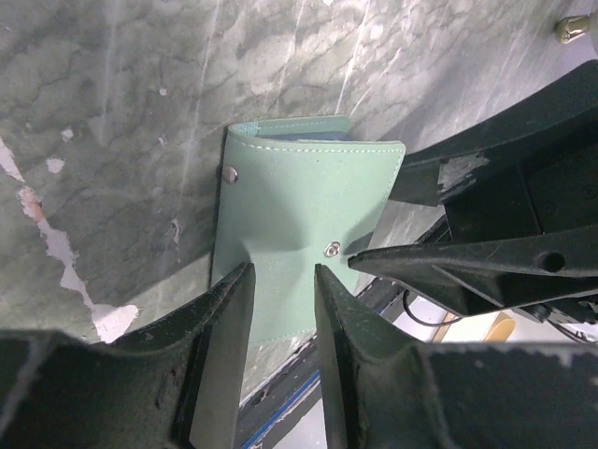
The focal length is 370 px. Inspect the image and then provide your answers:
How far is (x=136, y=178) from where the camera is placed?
114 mm

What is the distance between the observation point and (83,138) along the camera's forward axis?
3.84 inches

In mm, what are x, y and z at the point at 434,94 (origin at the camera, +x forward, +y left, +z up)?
(243, -91, 89)

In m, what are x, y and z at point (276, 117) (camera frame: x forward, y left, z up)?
(0.146, 0.009, 0.044)

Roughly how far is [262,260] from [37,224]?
3.10 inches

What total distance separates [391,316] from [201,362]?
37.1 cm

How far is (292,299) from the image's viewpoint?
6.93 inches

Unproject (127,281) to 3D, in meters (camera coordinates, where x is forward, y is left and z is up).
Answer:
(0.130, 0.061, -0.019)

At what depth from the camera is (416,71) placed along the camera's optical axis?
211mm

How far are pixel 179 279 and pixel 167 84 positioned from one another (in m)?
0.076

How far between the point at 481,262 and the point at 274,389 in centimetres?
18.6

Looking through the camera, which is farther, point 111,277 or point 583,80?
point 583,80

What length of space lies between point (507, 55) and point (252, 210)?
304 mm

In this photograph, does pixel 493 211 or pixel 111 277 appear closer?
pixel 111 277

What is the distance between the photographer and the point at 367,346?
0.068 m

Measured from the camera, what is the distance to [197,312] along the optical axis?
9.1cm

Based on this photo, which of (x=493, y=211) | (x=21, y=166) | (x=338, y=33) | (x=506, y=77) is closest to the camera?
(x=21, y=166)

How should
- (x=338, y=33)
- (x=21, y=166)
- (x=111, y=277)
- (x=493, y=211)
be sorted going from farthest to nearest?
(x=493, y=211) > (x=338, y=33) > (x=111, y=277) > (x=21, y=166)

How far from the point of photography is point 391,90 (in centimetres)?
20.1

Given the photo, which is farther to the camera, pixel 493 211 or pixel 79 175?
pixel 493 211

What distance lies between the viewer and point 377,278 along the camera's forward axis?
1.088 feet

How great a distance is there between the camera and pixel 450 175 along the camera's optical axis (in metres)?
0.189

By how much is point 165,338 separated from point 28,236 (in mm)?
56
